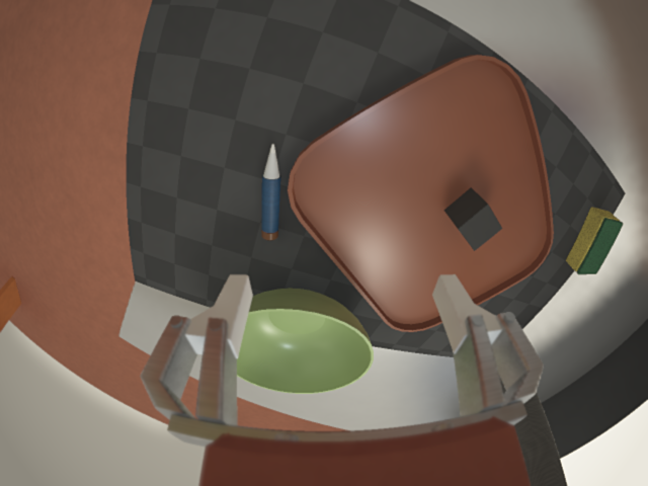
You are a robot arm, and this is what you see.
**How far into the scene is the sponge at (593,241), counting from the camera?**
0.242 meters

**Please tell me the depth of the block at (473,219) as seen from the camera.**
0.221 meters

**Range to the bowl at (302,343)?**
0.371 meters

